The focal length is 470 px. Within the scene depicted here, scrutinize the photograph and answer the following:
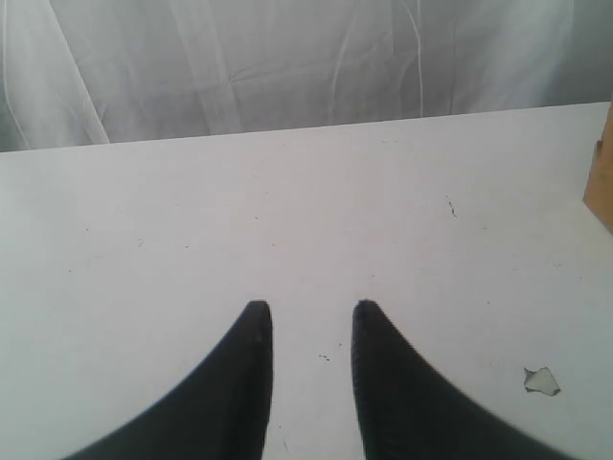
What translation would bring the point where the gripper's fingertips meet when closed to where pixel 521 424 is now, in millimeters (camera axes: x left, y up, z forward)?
(-126, -96, 163)

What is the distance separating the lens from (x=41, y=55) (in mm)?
802

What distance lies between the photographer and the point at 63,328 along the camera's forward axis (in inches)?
16.02

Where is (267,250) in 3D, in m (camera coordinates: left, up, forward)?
(0.038, -0.042, 0.468)

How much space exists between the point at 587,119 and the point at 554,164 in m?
0.145

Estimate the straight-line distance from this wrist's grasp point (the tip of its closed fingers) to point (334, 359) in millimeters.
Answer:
235

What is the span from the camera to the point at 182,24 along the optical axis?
0.757m

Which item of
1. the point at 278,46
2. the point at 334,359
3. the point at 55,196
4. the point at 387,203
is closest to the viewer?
the point at 334,359

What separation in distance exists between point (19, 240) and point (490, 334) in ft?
1.663

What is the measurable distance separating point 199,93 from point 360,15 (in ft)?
0.974

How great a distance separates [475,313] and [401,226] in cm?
13.3

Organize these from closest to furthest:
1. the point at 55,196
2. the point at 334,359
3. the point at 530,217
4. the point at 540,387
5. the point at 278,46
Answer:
the point at 540,387
the point at 334,359
the point at 530,217
the point at 55,196
the point at 278,46

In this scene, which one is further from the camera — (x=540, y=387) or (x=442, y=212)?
(x=442, y=212)

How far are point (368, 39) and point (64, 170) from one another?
0.512 meters

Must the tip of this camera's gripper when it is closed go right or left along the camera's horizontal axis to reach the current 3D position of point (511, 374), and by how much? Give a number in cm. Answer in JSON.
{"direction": "right", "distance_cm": 13.4}

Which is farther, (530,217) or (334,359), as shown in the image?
(530,217)

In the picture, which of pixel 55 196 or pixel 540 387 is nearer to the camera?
pixel 540 387

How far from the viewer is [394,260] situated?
0.430 meters

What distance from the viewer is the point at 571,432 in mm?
273

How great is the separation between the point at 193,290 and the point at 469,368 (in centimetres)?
24.0

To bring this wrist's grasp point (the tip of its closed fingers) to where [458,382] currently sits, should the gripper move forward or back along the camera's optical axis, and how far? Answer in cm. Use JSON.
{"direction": "forward", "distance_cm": 19.3}

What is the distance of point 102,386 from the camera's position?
0.347 m

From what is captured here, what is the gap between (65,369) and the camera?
366mm

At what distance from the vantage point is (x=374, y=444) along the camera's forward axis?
92mm

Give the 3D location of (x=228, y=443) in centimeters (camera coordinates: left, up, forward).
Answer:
(1.0, -3.1, 6.3)

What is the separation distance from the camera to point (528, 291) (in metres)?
0.376

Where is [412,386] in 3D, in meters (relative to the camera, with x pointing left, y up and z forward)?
(-0.018, -0.030, 0.079)
